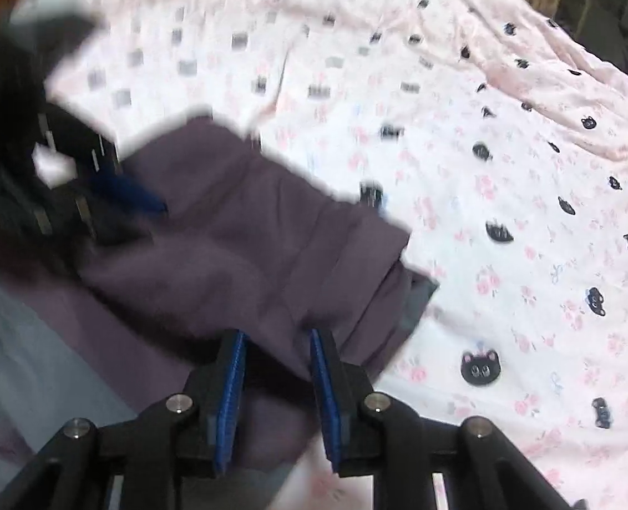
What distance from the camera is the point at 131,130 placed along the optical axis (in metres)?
0.330

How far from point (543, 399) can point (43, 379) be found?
1.082 ft

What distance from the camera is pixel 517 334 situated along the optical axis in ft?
0.774

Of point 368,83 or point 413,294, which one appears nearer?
point 413,294

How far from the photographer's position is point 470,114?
0.439 meters

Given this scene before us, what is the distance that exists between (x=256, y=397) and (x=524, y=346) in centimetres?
21.1

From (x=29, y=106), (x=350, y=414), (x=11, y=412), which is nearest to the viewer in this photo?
(x=350, y=414)

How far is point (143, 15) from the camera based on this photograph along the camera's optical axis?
0.598m

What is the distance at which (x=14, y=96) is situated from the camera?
0.350ft

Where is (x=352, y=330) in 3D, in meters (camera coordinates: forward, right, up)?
(0.174, 0.020, -0.039)

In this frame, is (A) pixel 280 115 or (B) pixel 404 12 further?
(B) pixel 404 12

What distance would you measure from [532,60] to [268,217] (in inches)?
26.94

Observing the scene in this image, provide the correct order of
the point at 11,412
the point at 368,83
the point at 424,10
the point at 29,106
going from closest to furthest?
1. the point at 11,412
2. the point at 29,106
3. the point at 368,83
4. the point at 424,10

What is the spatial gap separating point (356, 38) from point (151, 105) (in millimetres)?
487

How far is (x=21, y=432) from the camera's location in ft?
0.344

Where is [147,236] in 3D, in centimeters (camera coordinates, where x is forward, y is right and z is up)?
(18.2, -9.7, 1.1)

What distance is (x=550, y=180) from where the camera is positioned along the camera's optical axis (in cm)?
37.9

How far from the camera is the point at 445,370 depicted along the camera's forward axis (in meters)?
0.215

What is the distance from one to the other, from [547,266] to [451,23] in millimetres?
607

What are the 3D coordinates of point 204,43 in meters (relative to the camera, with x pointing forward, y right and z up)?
(0.517, -0.191, 0.393)

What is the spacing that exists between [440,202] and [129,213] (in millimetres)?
272

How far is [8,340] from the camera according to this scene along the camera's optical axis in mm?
130
